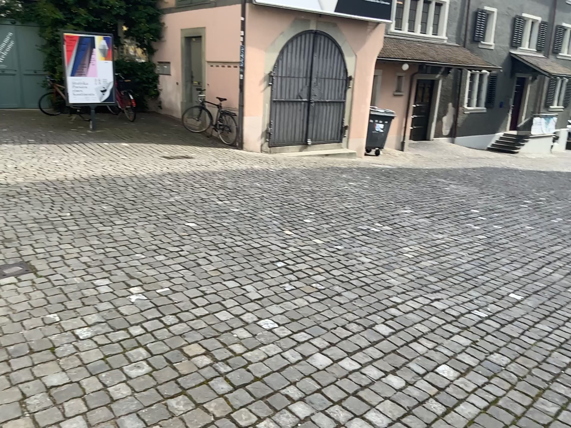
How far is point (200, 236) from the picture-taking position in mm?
4273

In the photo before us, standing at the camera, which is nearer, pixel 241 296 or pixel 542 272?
pixel 241 296

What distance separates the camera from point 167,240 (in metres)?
4.07

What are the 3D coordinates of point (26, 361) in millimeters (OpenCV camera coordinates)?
(-1196, 692, 2240)

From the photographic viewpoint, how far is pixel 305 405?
2145 millimetres

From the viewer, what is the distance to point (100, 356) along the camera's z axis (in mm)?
2328

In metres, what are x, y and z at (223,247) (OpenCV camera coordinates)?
(-0.49, 0.28, 4.04)

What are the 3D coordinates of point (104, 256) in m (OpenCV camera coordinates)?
(-1.33, 0.32, 3.59)

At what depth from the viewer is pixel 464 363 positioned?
261 cm

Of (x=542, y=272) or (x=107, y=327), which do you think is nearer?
(x=107, y=327)

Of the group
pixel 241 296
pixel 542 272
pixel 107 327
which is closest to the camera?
pixel 107 327

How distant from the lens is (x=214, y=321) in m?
2.78

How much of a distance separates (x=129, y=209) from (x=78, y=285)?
193cm

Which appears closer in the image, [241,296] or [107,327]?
[107,327]

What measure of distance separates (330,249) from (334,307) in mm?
1218

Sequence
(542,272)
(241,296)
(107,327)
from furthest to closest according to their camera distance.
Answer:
(542,272) > (241,296) > (107,327)

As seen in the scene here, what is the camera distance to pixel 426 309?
3.24 metres

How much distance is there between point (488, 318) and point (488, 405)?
103 centimetres

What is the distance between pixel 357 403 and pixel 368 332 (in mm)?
694

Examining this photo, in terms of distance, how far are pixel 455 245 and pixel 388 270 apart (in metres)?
1.34

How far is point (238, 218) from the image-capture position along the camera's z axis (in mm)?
4988

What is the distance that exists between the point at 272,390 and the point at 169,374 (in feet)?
1.61

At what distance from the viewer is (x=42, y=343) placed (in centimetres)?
239
